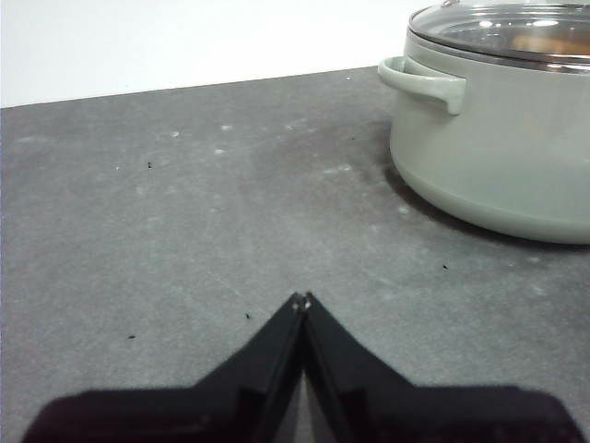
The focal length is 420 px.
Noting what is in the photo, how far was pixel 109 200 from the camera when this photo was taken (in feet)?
1.308

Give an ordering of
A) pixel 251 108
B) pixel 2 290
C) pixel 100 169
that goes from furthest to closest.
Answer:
pixel 251 108 > pixel 100 169 > pixel 2 290

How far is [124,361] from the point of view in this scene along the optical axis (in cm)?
24.8

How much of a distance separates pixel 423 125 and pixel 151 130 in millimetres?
369

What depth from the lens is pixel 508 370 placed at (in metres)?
0.234

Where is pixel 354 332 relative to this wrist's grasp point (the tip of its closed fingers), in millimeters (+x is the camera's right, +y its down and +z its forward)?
(33, 42, 126)

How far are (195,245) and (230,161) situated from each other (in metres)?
0.150

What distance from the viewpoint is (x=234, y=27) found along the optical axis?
2.219ft

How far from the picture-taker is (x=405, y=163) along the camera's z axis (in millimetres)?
355

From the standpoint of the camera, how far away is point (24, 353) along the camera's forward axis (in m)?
0.255

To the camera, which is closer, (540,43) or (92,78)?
(540,43)

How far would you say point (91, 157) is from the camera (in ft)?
1.581

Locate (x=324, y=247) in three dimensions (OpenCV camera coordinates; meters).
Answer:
(0.018, 0.020, 0.329)

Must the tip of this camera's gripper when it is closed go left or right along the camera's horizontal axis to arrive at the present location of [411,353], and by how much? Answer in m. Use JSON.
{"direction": "right", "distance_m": 0.064}

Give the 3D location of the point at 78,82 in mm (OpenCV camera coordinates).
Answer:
(-349, -219, 659)

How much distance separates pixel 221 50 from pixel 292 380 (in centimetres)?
67.7

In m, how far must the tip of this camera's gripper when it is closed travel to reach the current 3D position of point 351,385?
0.056

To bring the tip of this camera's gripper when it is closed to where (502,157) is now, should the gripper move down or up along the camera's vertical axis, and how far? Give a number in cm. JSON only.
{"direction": "up", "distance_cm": 7.0}

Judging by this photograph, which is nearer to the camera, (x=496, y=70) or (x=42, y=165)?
(x=496, y=70)

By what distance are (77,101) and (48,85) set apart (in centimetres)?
4.8

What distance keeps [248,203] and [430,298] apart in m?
0.185

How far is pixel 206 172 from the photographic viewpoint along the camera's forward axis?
441mm

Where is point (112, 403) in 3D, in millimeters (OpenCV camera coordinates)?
(-25, 24, 55)

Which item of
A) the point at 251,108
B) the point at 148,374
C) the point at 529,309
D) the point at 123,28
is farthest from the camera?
the point at 123,28

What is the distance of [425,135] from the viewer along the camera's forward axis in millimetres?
316

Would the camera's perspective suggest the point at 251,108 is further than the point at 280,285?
Yes

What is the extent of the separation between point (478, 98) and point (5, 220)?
15.81 inches
